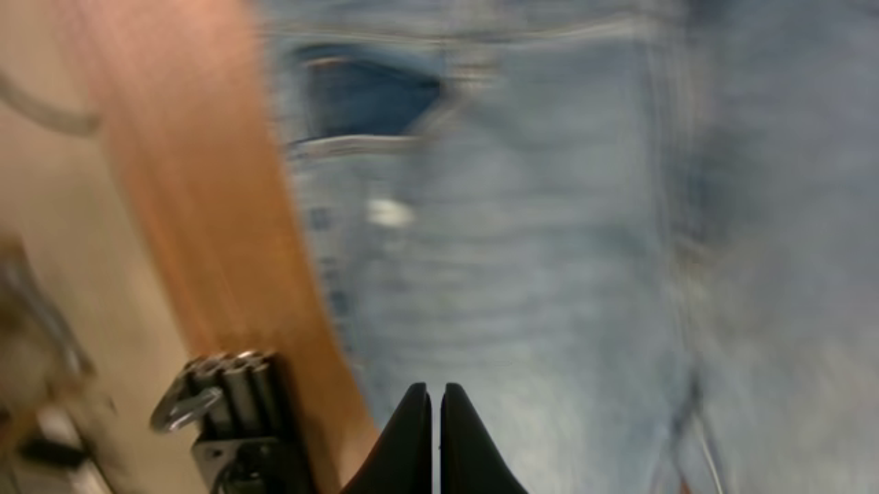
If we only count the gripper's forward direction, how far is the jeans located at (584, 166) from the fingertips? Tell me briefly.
17.4 centimeters or so.

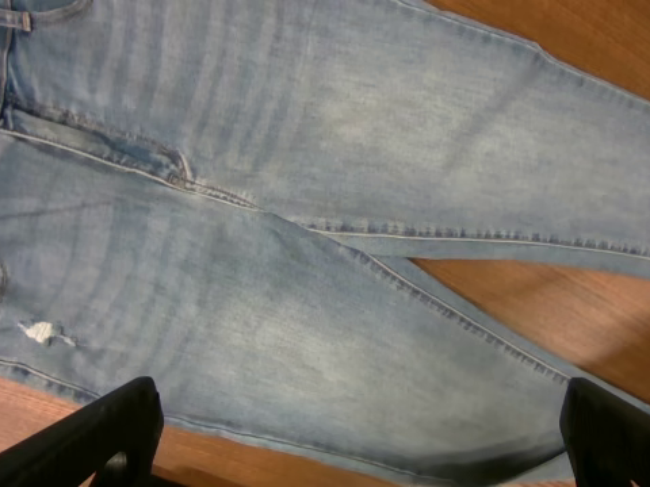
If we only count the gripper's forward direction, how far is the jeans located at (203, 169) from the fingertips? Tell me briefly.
28.9 centimeters or so.

